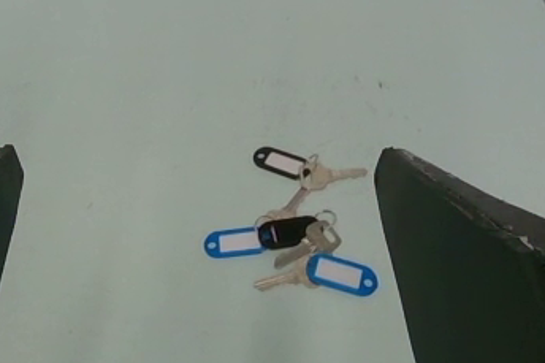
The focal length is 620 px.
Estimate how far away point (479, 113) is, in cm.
52.7
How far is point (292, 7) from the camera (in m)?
0.660
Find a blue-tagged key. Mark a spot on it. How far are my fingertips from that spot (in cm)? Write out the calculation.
Where the fingertips would meet: pixel (196, 160), depth ≈ 14.9 cm
Blue-tagged key: pixel (330, 271), depth ≈ 43.2 cm
Ahead = object depth - fingertip depth = 43.2 - 14.9 = 28.3 cm
Right of the fingertips ≈ 9.1 cm
Down from the fingertips ≈ 11.0 cm
Straight-line distance = √(ahead² + right² + down²) = √(28.3² + 9.1² + 11.0²) = 31.7 cm
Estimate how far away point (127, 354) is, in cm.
40.9
